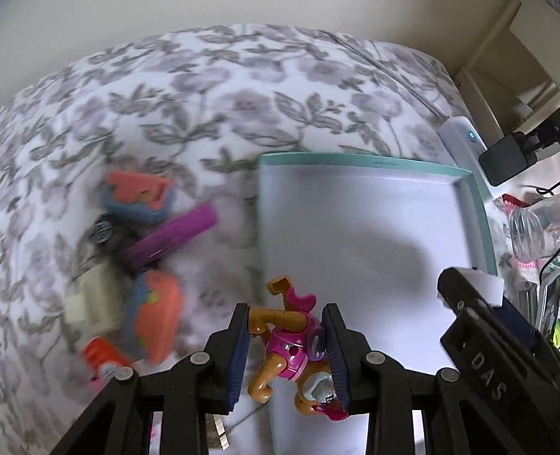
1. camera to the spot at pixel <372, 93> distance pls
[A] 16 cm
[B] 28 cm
[B] 28 cm
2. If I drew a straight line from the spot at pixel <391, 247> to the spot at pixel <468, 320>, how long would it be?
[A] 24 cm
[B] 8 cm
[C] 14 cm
[C] 14 cm
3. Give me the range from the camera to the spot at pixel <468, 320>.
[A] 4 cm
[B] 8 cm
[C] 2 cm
[B] 8 cm
